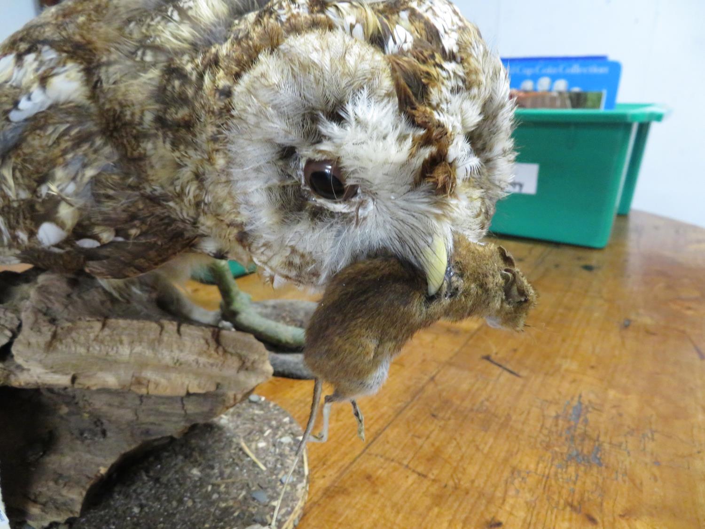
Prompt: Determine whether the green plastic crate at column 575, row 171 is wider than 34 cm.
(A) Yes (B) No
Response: B

